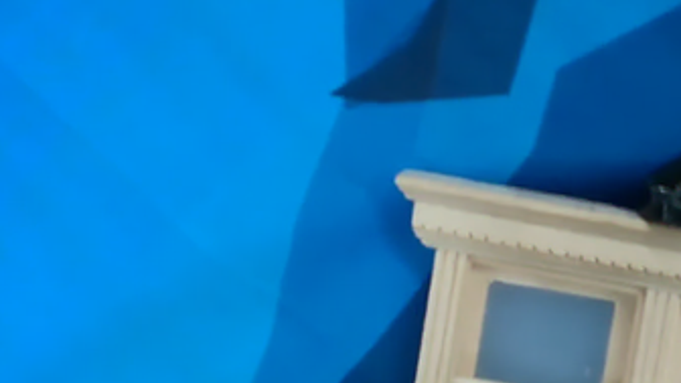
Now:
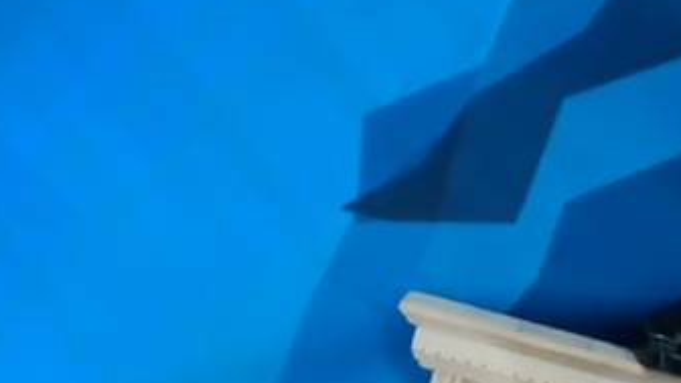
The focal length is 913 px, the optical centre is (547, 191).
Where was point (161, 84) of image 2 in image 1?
out of view
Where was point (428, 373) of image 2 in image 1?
[431, 252]
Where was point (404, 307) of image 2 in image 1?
[400, 182]
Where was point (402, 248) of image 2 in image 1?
[395, 129]
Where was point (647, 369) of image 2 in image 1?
[651, 225]
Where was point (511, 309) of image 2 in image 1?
[510, 179]
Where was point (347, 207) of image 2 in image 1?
[336, 93]
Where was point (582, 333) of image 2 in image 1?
[584, 201]
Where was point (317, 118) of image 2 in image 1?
[298, 3]
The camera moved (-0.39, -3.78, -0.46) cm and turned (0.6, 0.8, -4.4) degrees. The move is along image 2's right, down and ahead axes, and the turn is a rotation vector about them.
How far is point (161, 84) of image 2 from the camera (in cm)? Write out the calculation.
In image 1: out of view, so can't triangulate
Estimated depth ≈ 28.5 cm
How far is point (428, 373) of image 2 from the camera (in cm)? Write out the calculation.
In image 1: (431, 252)
Lens distortion: small
Without the rotation = (431, 252) rotated by (-0.6, -0.8, 4.4) degrees = (413, 252)
Parallax in y = 252 - 373 = -121 px
Pixels from centre = 252 - 191 = 61 px
Depth = (focal length · move down - pixels from centre · move ahead) / parallax = (913 · (-3.78) - 61 · (-0.46)) / (-121) = (-3451.14 - (-28.06)) / (-121) = -3423.08 / (-121) = 28.3 cm
